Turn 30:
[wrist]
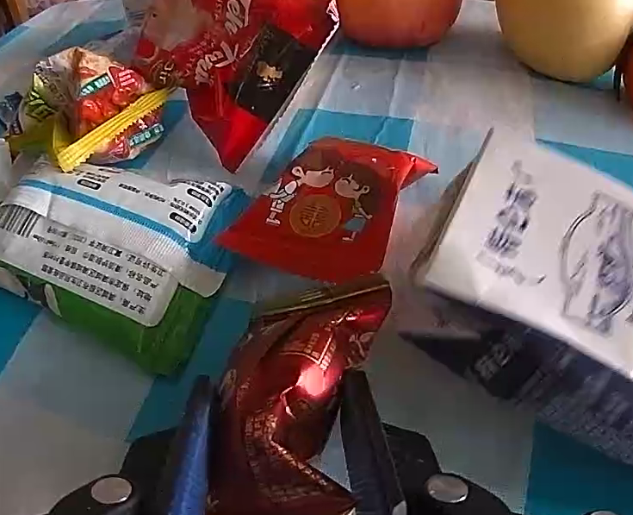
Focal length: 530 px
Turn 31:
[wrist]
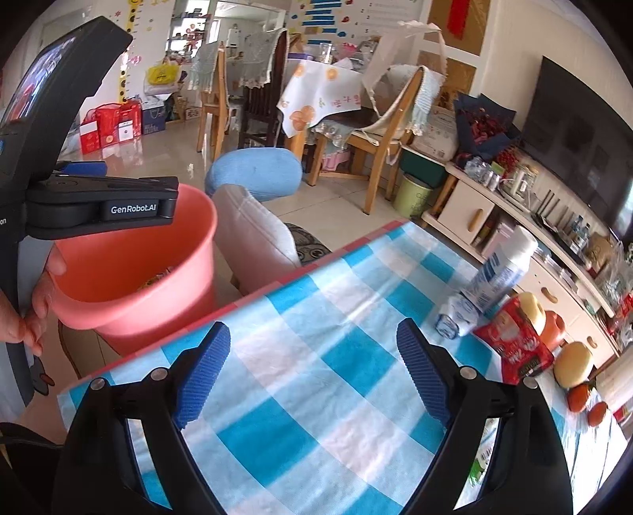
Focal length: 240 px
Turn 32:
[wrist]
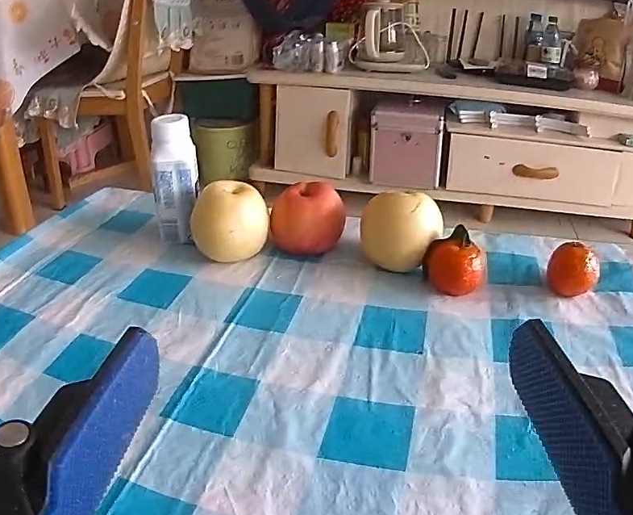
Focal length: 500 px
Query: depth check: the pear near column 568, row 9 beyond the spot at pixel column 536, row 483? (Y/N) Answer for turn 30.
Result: Y
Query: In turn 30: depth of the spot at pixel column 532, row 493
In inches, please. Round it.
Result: roughly 5 in
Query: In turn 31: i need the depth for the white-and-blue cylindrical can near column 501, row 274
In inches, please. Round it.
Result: roughly 10 in
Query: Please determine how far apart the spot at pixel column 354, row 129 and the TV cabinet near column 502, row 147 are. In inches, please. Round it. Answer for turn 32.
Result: roughly 19 in
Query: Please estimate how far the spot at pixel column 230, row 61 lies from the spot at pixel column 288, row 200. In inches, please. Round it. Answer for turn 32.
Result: roughly 51 in
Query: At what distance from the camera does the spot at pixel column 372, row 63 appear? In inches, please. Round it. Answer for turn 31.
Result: roughly 35 in
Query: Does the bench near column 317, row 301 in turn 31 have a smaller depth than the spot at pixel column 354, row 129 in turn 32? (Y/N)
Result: Y
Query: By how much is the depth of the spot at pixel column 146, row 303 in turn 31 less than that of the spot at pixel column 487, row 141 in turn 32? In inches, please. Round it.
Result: 48 in
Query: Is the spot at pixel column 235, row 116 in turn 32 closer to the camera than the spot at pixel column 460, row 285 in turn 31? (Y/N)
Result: N
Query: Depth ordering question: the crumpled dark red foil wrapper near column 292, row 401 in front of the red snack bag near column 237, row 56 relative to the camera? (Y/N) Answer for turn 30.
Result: Y
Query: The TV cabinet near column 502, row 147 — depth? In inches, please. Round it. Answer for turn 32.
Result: roughly 54 in
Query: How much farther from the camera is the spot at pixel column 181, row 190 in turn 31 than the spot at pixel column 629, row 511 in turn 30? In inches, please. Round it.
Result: 6 in
